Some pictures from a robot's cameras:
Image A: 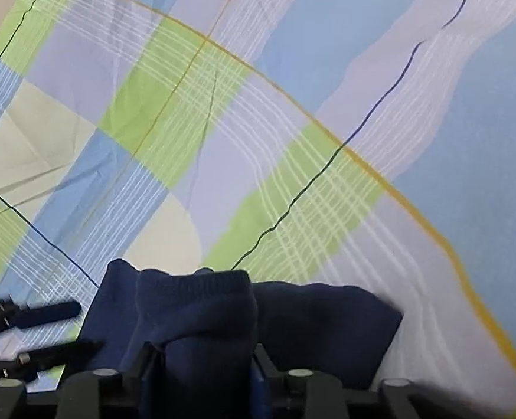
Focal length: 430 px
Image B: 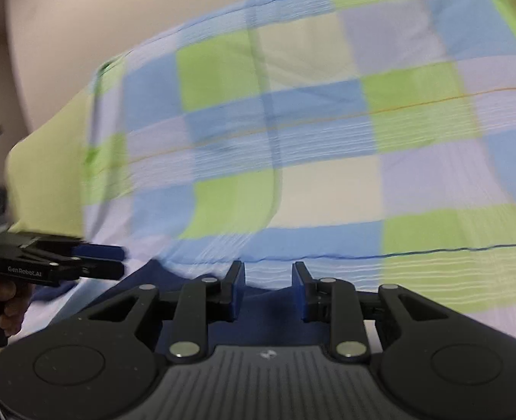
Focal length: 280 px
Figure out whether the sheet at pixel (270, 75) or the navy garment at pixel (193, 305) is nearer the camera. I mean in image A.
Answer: The navy garment, it seems.
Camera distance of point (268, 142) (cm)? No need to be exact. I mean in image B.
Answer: Estimated at 49 cm.
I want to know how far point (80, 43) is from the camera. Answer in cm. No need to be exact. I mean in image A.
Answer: Depth: 55 cm.
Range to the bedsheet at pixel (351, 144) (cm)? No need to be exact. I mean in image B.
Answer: Somewhere near 43 cm.
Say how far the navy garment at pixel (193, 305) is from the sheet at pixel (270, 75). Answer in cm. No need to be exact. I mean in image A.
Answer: 38 cm
